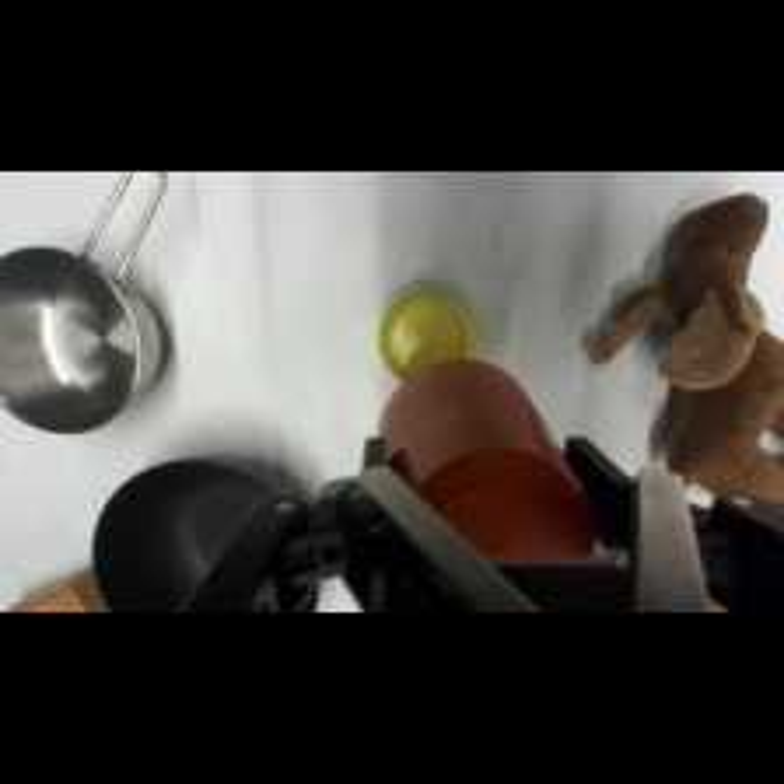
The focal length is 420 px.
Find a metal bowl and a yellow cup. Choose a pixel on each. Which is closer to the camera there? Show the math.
Metal bowl: at (71, 337), depth ≈ 35.2 cm
Yellow cup: at (428, 330), depth ≈ 24.6 cm
Comparison: 24.6 < 35.2
Answer: yellow cup
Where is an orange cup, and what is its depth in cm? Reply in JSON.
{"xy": [491, 463], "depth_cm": 11.6}
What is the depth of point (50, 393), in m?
0.344
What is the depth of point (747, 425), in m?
0.266
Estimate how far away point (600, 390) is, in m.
0.325
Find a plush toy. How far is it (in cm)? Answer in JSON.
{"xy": [701, 334], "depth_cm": 25.5}
